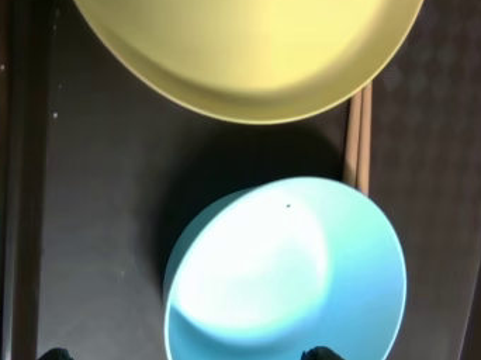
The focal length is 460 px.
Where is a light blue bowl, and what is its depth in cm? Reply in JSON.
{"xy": [286, 270], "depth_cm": 25.0}
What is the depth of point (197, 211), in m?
0.230
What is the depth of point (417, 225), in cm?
27.3
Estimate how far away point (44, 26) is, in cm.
19.4
